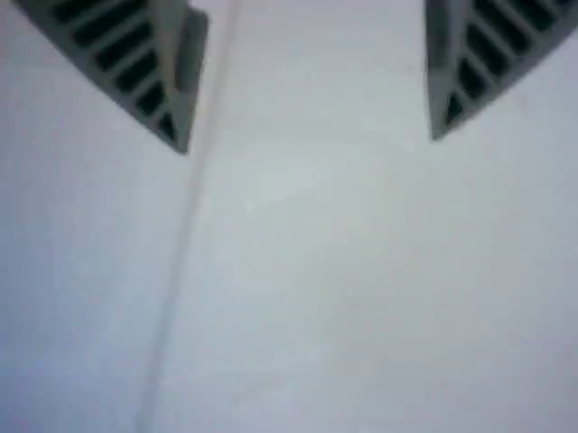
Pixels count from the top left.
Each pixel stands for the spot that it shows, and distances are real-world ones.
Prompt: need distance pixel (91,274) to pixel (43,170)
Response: It comes to 5 cm.

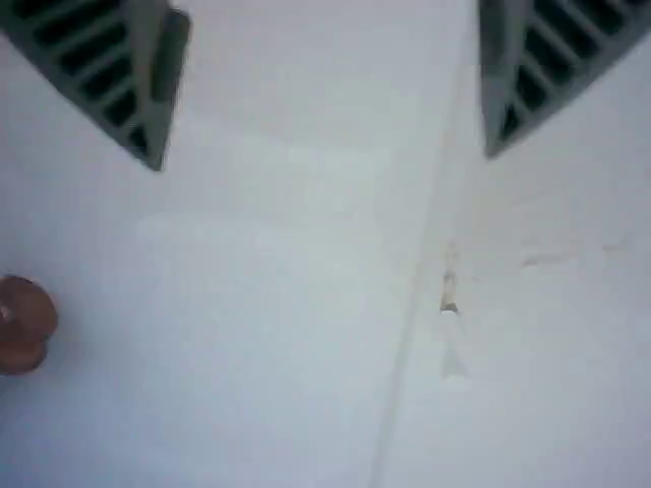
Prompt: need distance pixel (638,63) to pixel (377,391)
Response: It comes to 19 cm.

